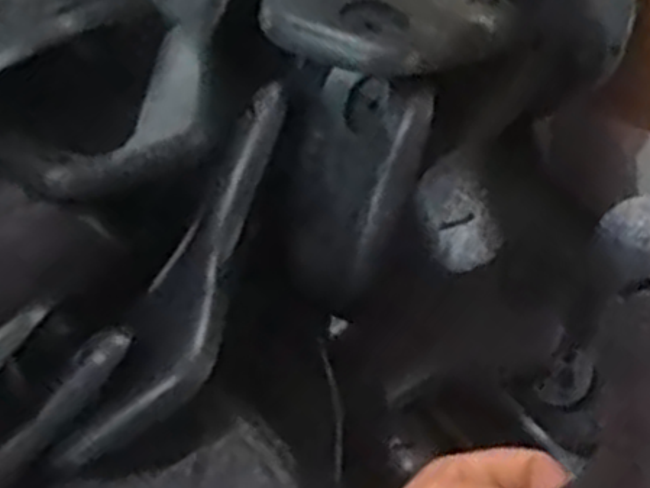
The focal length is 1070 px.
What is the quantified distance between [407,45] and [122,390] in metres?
0.254

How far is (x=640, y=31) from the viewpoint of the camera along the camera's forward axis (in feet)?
2.324

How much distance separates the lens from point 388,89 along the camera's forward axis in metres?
0.635

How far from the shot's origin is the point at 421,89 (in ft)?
2.000

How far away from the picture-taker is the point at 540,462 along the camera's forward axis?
1.464 feet

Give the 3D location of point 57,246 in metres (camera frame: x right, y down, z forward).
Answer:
(-0.175, 0.001, 0.764)

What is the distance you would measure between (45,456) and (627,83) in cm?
44.0

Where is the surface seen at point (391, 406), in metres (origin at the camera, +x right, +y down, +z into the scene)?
(0.044, 0.106, 0.705)

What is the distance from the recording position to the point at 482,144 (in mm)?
660

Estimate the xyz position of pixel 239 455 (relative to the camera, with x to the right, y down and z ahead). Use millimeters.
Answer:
(-46, 119, 628)

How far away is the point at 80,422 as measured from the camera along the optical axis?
2.054 ft

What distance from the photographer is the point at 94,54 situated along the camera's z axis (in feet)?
2.328

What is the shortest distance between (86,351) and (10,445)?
0.219ft

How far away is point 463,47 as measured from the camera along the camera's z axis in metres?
0.626

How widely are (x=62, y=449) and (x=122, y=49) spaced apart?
0.834ft

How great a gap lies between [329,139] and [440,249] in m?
0.119

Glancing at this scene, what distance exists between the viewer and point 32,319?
616mm
